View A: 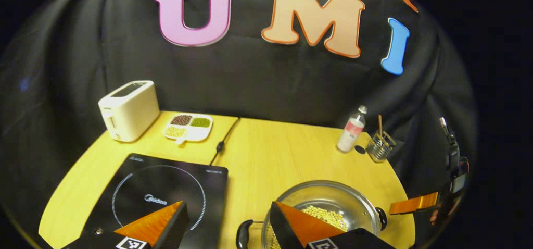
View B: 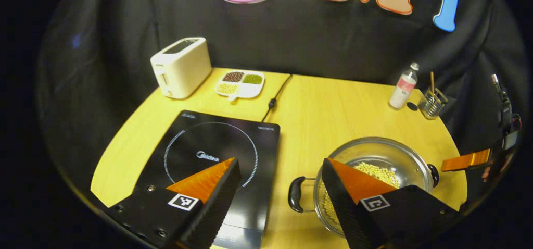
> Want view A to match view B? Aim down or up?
down
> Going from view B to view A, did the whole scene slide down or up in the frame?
down
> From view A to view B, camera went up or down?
down
